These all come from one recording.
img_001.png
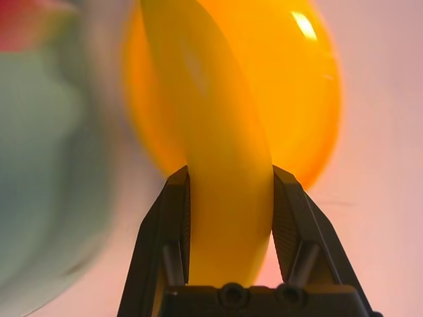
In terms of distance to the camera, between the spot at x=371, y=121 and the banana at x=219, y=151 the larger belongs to the spot at x=371, y=121.
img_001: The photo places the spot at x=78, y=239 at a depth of six inches.
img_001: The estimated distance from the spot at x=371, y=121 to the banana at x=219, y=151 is ten inches.
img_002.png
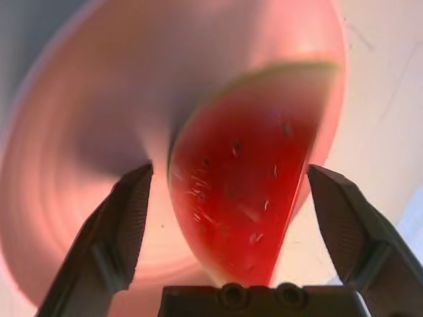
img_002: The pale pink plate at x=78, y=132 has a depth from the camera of four inches.
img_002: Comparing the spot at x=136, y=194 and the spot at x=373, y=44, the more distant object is the spot at x=373, y=44.
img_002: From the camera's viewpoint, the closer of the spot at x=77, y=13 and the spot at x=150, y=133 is the spot at x=77, y=13.
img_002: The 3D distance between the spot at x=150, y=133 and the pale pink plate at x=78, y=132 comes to one inch.
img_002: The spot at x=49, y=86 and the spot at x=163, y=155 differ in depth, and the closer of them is the spot at x=49, y=86.
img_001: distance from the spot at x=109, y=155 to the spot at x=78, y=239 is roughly two inches
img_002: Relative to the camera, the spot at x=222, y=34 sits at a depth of four inches.
